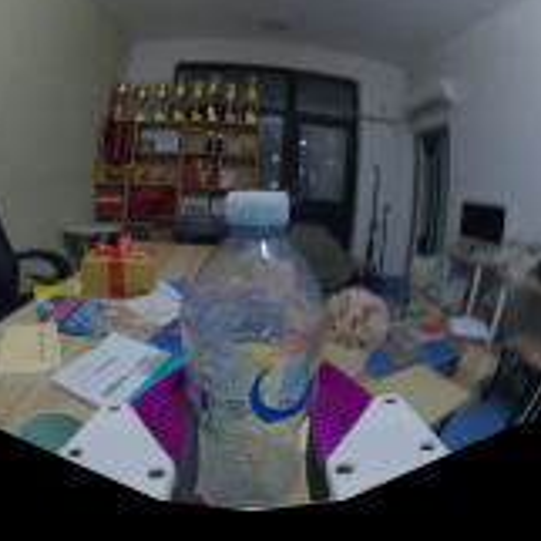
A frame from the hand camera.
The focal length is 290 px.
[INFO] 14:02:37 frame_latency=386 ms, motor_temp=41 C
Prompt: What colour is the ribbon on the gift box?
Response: The ribbon is red.

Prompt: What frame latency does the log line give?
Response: 386 ms

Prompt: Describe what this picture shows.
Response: A gripper with purple ribbed fingers holds a clear plastic bottle over a cluttered table, in a room with a shelf topped by gold trophies.

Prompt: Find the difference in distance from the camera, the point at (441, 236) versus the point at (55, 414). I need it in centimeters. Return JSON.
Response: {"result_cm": 304.8}

